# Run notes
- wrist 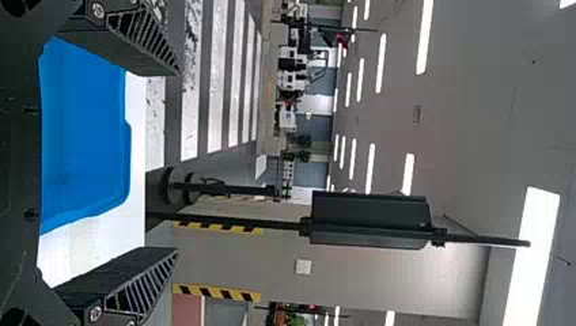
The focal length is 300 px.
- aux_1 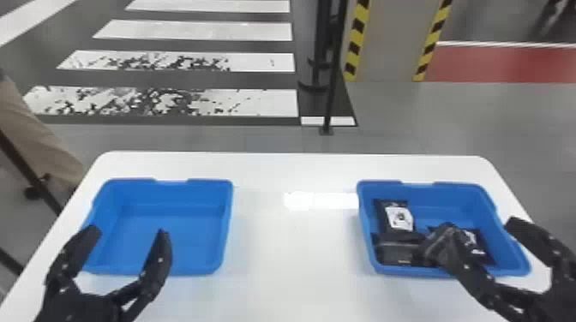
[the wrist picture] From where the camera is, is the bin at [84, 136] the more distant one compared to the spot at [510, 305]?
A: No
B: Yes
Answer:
A
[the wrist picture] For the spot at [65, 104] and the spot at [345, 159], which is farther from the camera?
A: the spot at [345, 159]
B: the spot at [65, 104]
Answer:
A
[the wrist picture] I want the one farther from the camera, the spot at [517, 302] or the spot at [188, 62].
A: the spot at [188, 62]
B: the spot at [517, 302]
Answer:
A
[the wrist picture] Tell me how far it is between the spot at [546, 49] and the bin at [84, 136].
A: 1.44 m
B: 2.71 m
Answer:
B
